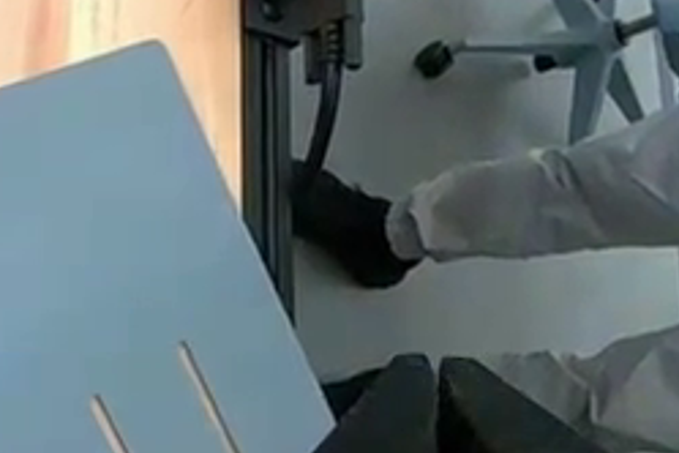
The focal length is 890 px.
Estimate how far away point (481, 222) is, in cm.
122.3
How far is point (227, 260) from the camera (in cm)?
28.1
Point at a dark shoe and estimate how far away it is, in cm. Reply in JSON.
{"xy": [336, 214], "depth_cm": 133.7}
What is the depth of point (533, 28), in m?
1.88
